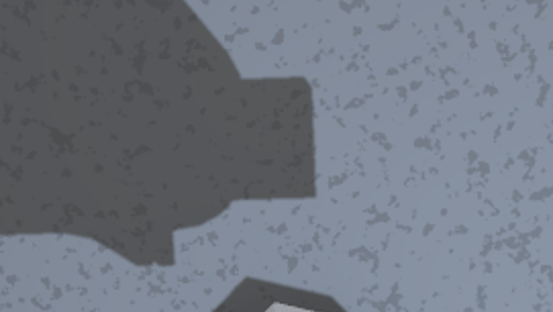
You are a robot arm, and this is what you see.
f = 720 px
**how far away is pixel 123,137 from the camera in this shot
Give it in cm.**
18.5cm from the camera.

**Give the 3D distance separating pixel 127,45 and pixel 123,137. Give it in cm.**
Looks like 2.3cm.

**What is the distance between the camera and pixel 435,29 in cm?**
Maybe 18.1cm.

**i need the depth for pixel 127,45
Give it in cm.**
I'd estimate 18.2cm.

